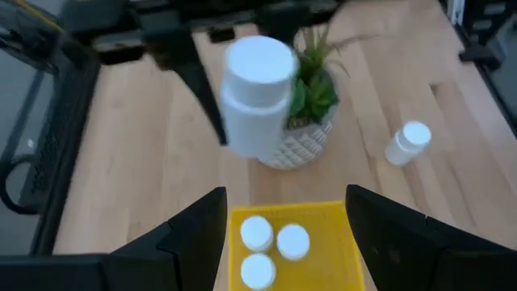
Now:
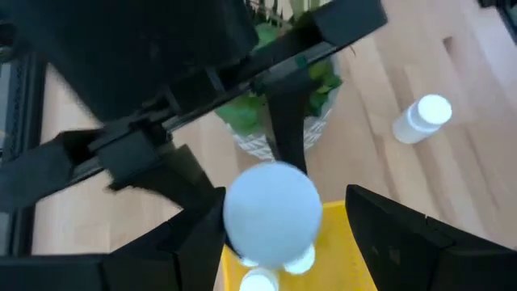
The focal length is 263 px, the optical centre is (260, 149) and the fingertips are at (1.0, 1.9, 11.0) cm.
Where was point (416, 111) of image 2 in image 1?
[402, 135]
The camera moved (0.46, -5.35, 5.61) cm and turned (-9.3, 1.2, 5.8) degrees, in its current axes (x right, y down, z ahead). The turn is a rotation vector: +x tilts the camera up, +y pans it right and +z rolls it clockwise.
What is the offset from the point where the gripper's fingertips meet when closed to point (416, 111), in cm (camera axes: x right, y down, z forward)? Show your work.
In image 1: (402, 135)
Lens distortion: small
Corrected for the turn = (402, 135) rotated by (9.3, -1.2, -5.8) degrees = (394, 77)
Shift in y = 77 - 111 = -34 px
Pixels from centre = 77 - 149 = -72 px
Depth = (focal length * move down - pixels from centre * move ahead) / shift = (263 * (-5.35) - (-72) * 5.61) / (-34) = (-1407.05 - (-403.92)) / (-34) = -1003.13 / (-34) = 29.5 cm
Right of the camera: about 17.7 cm
Down from the camera: about -4.3 cm
Offset = (right, down, depth) - fingertips = (17.7, -4.3, 29.5) - (1.0, 1.9, 11.0) = (16.7, -6.2, 18.5) cm
Between the fingers? no
